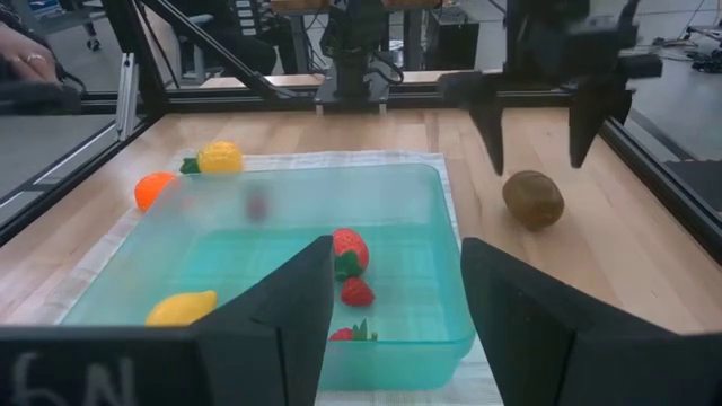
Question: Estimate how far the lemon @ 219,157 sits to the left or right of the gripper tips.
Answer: Probably 17.9 centimetres to the left.

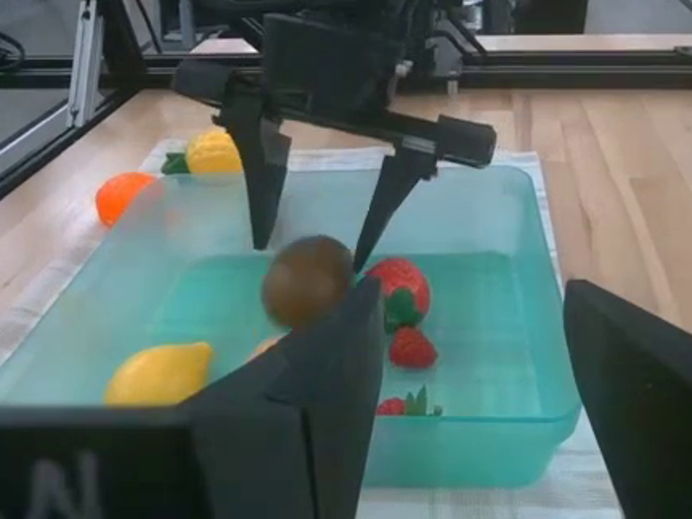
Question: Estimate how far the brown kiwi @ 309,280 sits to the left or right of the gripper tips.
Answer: Probably 7.4 centimetres to the left.

